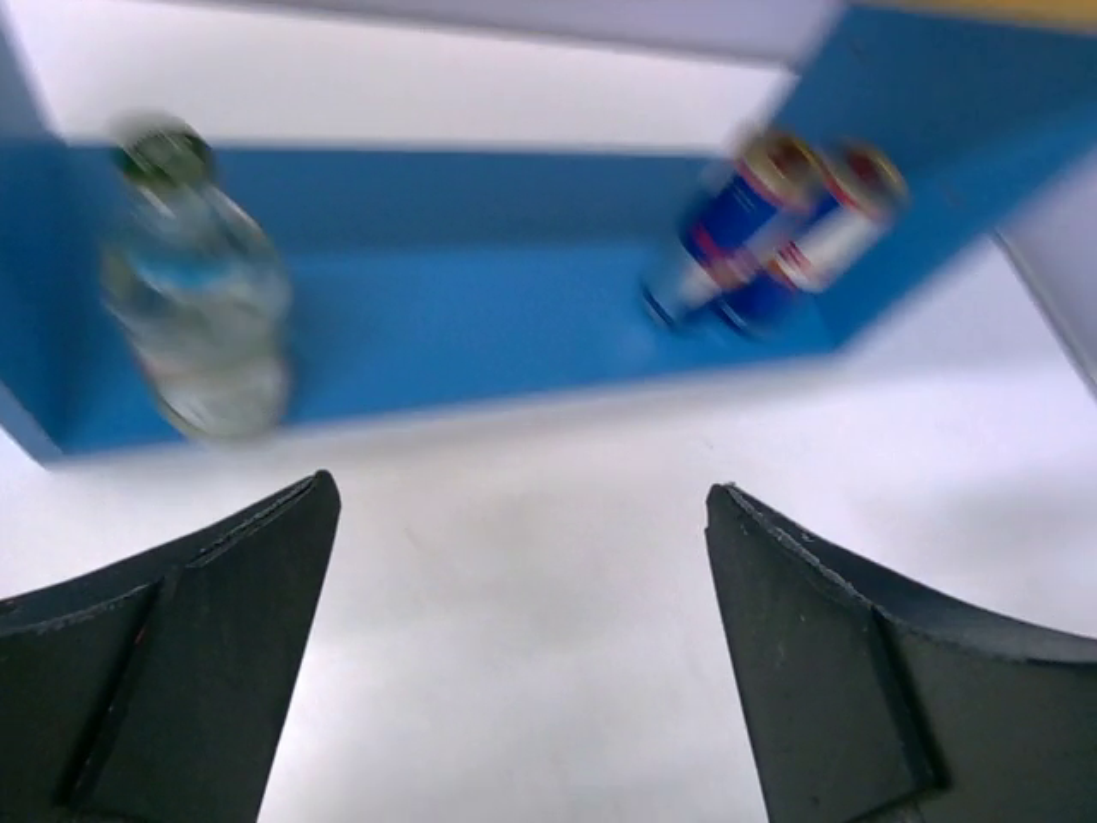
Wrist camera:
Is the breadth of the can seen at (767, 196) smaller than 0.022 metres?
No.
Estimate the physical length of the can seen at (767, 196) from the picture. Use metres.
0.131 metres.
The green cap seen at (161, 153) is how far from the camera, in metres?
0.203 metres.
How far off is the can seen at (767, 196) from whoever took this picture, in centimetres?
34.8 centimetres.
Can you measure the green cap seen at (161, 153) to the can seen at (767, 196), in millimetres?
276 millimetres.
